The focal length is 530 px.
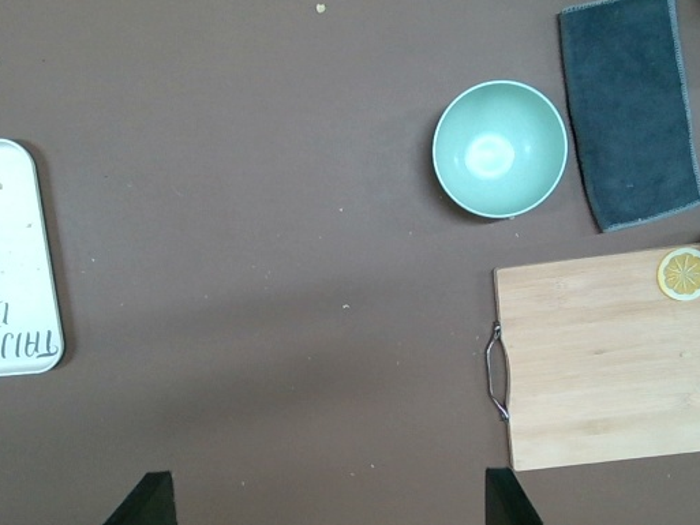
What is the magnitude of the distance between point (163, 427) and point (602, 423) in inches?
20.04

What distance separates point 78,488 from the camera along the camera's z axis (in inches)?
24.73

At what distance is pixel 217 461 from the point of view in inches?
24.33

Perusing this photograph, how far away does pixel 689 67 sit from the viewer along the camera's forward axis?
0.55m

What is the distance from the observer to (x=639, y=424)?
22.89 inches

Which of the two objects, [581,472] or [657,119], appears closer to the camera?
[657,119]

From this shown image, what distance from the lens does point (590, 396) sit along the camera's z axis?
58.2cm

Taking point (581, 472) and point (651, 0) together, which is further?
point (581, 472)

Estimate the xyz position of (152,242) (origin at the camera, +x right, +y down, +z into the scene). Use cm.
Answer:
(-22.2, -2.3, 60.0)

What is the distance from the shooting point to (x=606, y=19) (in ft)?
1.81

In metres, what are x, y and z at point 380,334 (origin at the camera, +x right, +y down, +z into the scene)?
(0.034, 0.082, 0.596)

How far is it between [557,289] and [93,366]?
53.7 cm

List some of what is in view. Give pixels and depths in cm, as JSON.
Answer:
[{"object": "dark grey cloth", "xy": [632, 105], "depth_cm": 55.8}, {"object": "cream tray", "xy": [8, 272], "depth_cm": 60.6}, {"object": "wooden cutting board", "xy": [629, 360], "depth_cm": 57.6}, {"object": "mint green bowl", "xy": [500, 149], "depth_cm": 56.3}]

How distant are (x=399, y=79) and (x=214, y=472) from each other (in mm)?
496

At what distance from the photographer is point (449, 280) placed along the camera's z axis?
58.6 centimetres

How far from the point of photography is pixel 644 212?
0.57 meters

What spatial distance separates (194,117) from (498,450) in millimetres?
509
